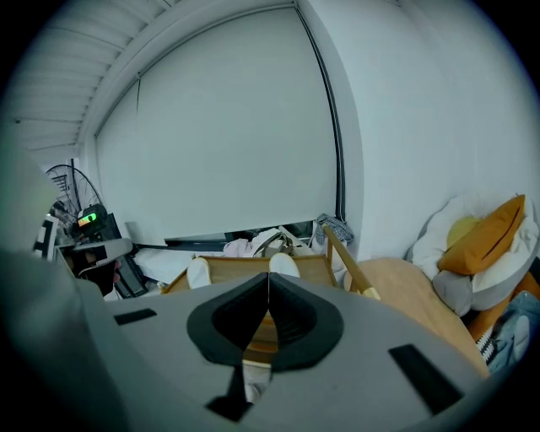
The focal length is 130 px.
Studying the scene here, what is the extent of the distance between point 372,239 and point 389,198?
24.2cm

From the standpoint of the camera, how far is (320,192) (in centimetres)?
83.9

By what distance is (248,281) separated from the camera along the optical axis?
0.09 m

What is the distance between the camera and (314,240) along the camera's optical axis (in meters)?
0.87

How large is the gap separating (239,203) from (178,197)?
545 millimetres

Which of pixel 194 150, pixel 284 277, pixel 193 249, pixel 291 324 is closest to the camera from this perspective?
pixel 291 324

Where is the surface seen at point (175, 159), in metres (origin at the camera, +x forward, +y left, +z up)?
(0.824, 0.757, 0.431)

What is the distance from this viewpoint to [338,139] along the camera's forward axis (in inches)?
26.67

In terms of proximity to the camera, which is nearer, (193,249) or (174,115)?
(174,115)

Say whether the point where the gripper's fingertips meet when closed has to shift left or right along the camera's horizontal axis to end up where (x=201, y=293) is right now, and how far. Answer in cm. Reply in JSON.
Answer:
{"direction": "left", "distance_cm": 3.8}

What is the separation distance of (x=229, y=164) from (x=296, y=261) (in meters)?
0.73

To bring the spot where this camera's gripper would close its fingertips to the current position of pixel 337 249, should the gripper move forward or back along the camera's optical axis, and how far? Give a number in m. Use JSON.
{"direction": "forward", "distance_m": 0.238}

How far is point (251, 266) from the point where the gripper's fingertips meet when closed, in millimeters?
451

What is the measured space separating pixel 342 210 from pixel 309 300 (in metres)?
0.88

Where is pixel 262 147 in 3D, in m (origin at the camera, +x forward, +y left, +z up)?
(0.755, 0.052, 0.421)

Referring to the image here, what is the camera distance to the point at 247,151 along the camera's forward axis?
0.77m

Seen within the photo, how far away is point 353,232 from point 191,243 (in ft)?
5.07

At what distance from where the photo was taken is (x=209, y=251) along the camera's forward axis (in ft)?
3.79

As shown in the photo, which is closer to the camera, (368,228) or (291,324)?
(291,324)

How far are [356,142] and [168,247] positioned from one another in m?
2.00

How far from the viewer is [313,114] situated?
654mm

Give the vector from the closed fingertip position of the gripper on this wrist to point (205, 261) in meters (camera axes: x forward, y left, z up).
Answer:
(0.395, 0.279, -0.159)

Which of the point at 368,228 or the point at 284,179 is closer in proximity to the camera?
the point at 368,228

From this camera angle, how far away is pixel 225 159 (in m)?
0.80

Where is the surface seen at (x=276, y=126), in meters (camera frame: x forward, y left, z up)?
(0.705, -0.033, 0.539)

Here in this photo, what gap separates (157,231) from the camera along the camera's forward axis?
1.08 metres

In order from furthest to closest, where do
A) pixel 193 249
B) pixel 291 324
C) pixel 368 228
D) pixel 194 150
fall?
pixel 193 249
pixel 194 150
pixel 368 228
pixel 291 324
